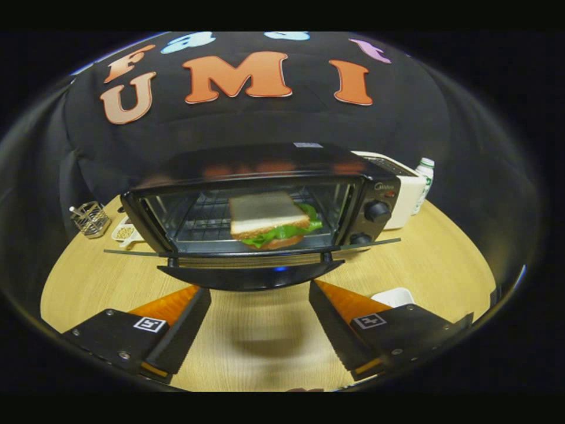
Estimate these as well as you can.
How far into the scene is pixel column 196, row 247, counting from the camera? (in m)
0.306 metres
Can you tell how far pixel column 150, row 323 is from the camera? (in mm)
64 millimetres
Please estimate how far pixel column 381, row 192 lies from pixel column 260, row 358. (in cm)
30.0 centimetres
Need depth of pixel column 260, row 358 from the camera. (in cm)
18.3 centimetres
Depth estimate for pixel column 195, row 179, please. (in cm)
20.9 centimetres
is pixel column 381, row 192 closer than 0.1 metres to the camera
no
